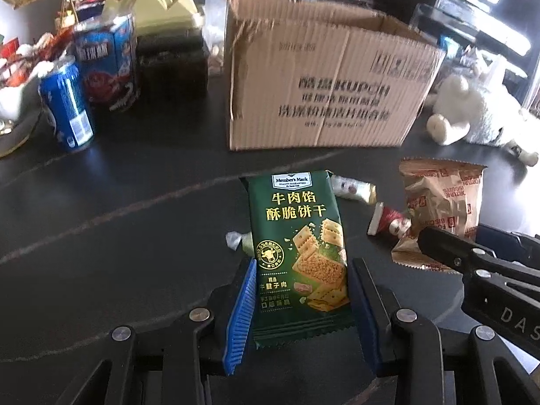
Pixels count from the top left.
From a fixed spot the same distance from both, which of the brown cardboard box at (318,74) or the green cracker packet at (296,227) would need more zoom to fill the frame?
A. the brown cardboard box
B. the green cracker packet
B
Scanning this image right to left, as in Arabic, would you reach the white plush toy after or before the centre?
A. before
B. after
A
If the robot shifts sideways to the camera's right, does it go toward or away from the white plush toy?
A. away from
B. toward
B
Which of the green cracker packet at (296,227) or the brown cardboard box at (318,74) would need the larger backdrop to be photographed in full?
A. the green cracker packet
B. the brown cardboard box
B
